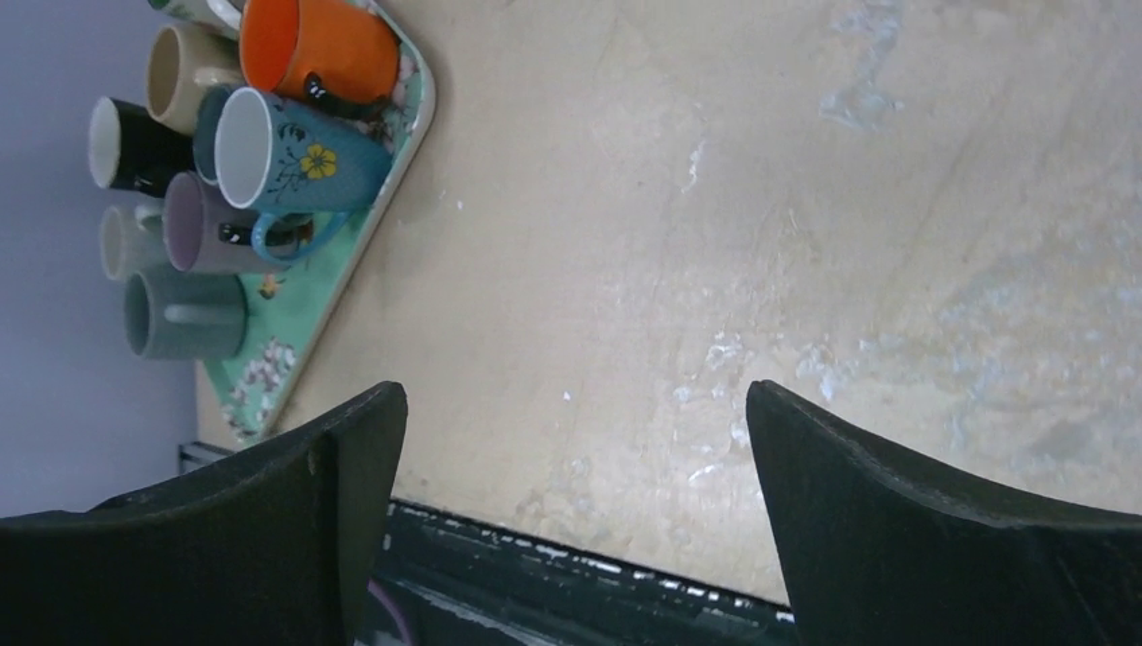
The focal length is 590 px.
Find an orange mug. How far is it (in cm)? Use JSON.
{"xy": [319, 47], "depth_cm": 40.1}
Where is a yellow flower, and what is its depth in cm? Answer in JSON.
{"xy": [319, 162], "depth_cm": 40.6}
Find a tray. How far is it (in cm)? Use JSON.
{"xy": [291, 296], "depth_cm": 56.6}
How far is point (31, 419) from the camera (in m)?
0.617
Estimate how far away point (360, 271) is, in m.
0.504
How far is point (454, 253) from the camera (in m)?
0.434
